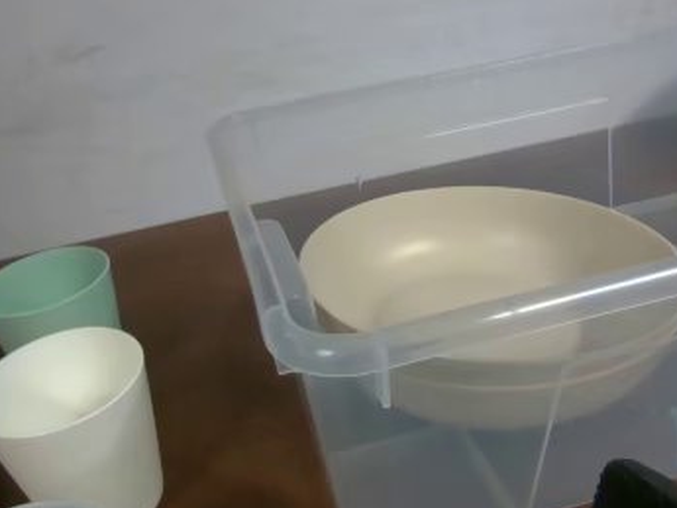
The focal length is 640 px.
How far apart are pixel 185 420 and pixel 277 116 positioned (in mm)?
197

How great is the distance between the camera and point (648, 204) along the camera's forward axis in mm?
520

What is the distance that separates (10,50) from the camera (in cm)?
51.3

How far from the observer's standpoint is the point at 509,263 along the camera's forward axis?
1.388 feet

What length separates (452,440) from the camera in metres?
0.231

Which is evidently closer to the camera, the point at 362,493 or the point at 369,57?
the point at 362,493

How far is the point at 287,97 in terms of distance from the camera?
1.952ft

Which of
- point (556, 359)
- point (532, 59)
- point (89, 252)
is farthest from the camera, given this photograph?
point (532, 59)

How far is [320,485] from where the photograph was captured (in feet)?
1.033

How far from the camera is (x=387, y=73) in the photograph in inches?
24.05

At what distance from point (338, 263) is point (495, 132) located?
0.163m

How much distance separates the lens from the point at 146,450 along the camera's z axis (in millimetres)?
287

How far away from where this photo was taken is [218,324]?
44.9 centimetres

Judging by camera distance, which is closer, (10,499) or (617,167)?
(10,499)

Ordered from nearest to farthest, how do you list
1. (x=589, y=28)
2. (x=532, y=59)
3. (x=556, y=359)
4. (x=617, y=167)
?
(x=556, y=359) → (x=532, y=59) → (x=617, y=167) → (x=589, y=28)

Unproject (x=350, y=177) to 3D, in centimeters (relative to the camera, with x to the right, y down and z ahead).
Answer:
(0.7, -5.2, 44.3)

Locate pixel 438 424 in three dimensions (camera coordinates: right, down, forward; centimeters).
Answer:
(3.5, 6.0, 22.4)

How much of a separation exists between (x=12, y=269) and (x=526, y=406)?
0.306m

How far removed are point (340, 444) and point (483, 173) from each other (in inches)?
11.71

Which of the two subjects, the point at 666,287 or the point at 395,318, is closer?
the point at 666,287

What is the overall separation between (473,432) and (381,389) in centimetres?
5.3

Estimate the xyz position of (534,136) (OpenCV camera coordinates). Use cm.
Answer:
(14.0, -8.4, 47.1)

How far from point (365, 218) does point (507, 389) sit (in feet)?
0.684
